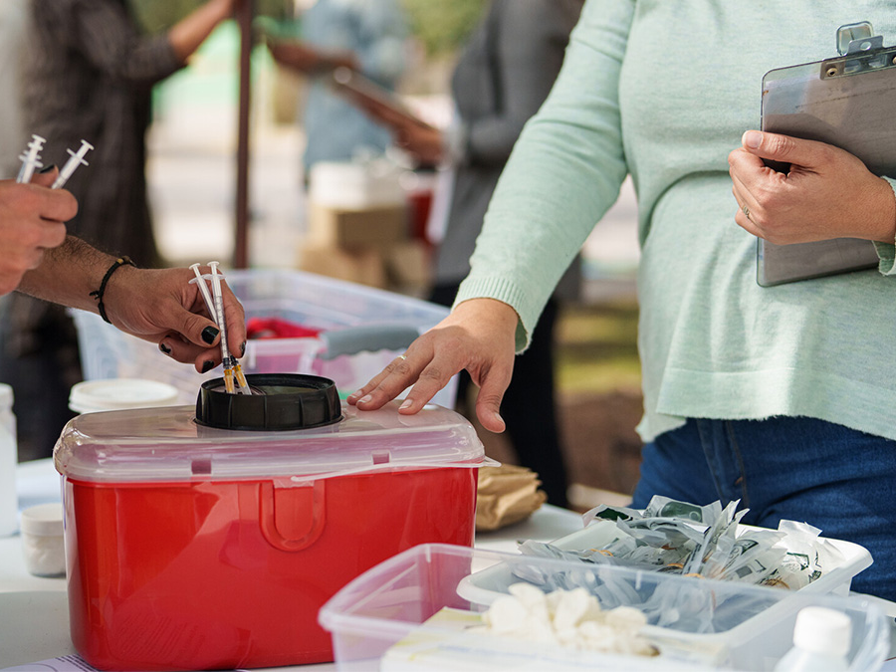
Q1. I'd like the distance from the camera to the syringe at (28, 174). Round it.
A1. 96 cm

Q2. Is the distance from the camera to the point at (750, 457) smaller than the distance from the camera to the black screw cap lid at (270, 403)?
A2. No

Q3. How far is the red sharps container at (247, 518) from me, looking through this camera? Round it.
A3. 98 cm

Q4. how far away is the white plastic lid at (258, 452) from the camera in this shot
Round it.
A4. 98 cm

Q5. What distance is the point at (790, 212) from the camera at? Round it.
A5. 104 cm

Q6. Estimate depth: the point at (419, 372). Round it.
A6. 112 cm

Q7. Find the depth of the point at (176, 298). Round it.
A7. 114 cm

